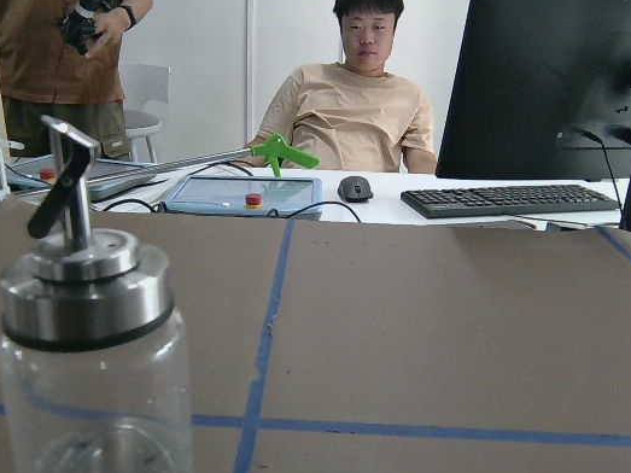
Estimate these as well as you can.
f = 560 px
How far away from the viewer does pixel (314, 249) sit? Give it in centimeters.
I'd say 64.6 cm.
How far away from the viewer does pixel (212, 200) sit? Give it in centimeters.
I'd say 103.9 cm.
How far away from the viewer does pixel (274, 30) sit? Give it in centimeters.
I'd say 247.0 cm.
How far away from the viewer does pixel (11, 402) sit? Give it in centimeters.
I'd say 17.0 cm.
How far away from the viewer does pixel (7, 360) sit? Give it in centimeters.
I'd say 16.7 cm.
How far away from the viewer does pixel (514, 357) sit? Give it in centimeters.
I'd say 44.8 cm.
